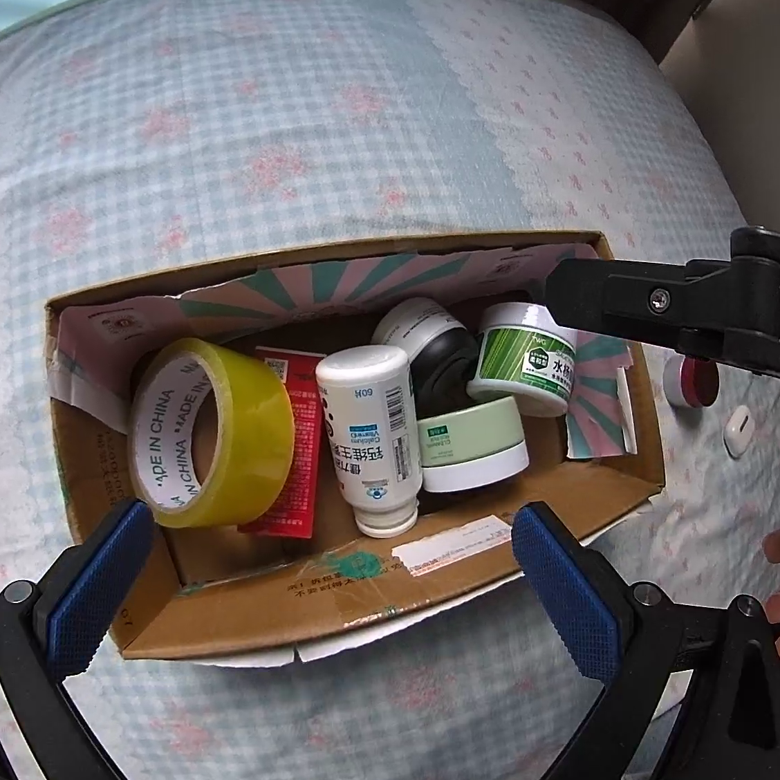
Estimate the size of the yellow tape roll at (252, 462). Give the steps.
Real span ≈ 8.3 cm
Opposite edges: (211, 344), (211, 525)
Span in pixels = 525 - 344 = 181 px
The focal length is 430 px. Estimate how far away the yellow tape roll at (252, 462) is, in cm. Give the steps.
Depth = focal length * real span / span in pixels = 430 * 8.3 / 181 = 19.7 cm
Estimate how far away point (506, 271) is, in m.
0.244
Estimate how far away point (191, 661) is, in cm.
15.1
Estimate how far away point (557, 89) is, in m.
0.345
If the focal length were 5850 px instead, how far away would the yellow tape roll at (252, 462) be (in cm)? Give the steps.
Depth = focal length * real span / span in pixels = 5850 * 8.3 / 181 = 268.3 cm
